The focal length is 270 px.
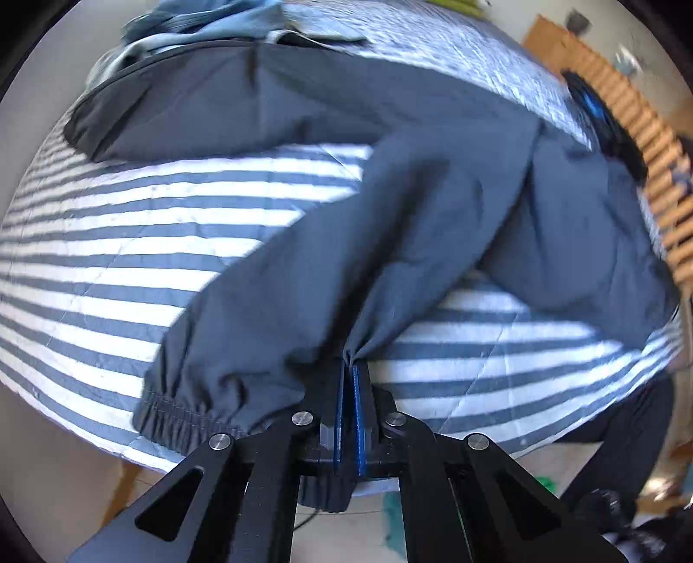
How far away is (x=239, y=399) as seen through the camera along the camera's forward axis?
0.374 feet

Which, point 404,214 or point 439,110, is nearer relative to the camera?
point 404,214

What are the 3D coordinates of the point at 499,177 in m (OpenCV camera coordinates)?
(0.099, -0.075, 0.140)

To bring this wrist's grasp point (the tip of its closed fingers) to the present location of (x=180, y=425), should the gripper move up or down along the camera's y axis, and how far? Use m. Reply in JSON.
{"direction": "down", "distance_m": 0.034}

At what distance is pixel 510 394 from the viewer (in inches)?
5.69

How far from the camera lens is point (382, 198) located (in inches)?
5.10

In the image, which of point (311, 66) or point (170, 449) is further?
point (311, 66)

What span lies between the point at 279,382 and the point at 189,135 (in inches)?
7.63

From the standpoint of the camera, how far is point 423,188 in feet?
0.45

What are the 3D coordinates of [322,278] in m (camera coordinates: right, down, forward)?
(-0.012, -0.007, 0.124)

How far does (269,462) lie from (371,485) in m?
0.09

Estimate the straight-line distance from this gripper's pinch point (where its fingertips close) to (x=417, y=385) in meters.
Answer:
0.04

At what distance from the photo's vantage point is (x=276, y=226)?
0.15 meters

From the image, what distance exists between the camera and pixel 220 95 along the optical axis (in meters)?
0.16

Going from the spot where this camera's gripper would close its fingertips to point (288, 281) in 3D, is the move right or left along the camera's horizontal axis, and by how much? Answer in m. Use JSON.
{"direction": "left", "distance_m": 0.029}

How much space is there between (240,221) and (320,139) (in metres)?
0.09

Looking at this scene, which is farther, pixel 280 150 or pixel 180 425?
pixel 280 150

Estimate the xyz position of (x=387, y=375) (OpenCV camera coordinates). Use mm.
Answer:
(21, 45, 138)

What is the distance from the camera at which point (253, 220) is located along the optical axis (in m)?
0.15

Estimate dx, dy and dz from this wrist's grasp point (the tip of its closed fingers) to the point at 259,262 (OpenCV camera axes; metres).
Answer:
(-0.045, -0.051, 0.000)

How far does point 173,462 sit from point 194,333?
7.9 cm

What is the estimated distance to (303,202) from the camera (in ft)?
0.53

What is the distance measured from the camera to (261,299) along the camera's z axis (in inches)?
4.90

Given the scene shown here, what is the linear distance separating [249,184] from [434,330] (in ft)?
0.50

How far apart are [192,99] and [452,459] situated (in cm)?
28.4
